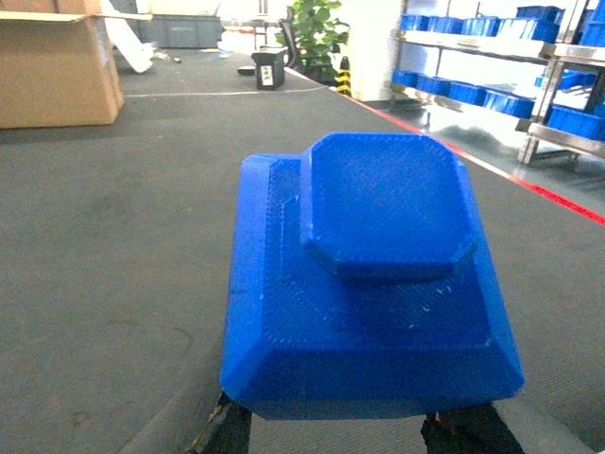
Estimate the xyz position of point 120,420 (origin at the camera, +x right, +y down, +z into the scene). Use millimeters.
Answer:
(-149, 144, 299)

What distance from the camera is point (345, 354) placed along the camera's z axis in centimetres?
6.3

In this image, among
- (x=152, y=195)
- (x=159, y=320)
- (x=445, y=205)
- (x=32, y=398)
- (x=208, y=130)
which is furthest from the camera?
(x=208, y=130)

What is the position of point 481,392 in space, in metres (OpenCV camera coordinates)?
(0.030, 0.028, 0.067)

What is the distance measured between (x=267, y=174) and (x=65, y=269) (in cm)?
48.9

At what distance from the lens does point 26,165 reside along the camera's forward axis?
0.75m

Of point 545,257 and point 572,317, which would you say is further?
point 545,257

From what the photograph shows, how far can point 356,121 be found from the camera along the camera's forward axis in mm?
1104

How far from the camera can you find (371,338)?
0.206 feet

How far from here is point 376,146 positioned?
0.232ft

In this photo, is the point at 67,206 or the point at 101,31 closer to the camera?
the point at 67,206

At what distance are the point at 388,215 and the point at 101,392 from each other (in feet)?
1.14

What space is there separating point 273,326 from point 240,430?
2.6cm

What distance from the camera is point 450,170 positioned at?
0.07 metres

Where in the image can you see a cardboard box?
(57,66)

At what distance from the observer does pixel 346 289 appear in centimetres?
6.4

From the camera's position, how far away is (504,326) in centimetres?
6.7

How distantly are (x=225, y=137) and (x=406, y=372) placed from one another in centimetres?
94.9
